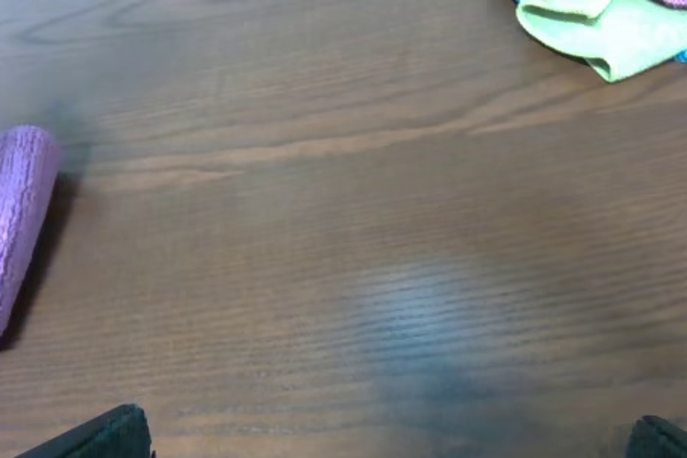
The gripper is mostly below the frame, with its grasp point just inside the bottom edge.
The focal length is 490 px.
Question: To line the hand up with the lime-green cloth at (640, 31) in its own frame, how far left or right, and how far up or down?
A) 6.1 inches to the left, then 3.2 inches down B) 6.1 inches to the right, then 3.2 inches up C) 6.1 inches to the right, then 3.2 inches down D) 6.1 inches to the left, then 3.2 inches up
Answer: B

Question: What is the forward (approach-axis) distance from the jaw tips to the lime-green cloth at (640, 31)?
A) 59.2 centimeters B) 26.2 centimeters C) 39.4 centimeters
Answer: B

